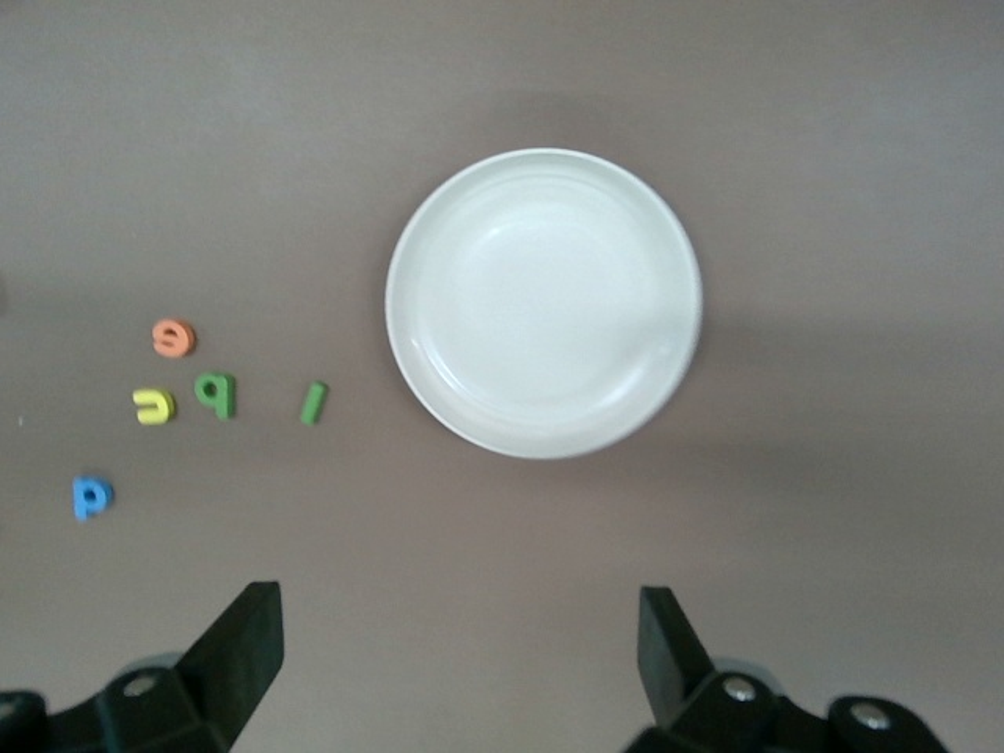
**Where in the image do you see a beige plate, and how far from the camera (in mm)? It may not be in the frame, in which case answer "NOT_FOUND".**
(545, 303), 405 mm

